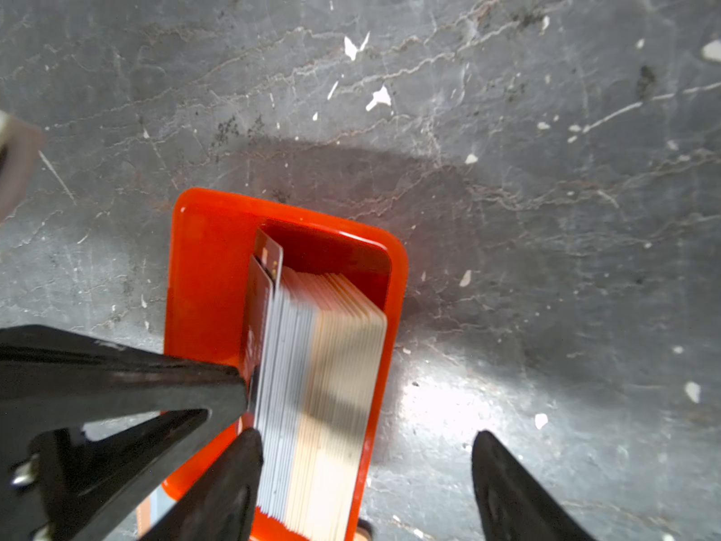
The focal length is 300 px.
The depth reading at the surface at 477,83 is 0.116 meters.
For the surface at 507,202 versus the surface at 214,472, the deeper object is the surface at 507,202.
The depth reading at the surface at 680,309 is 0.103 meters.
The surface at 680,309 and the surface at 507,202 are 0.068 meters apart.
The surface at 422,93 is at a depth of 0.124 meters.
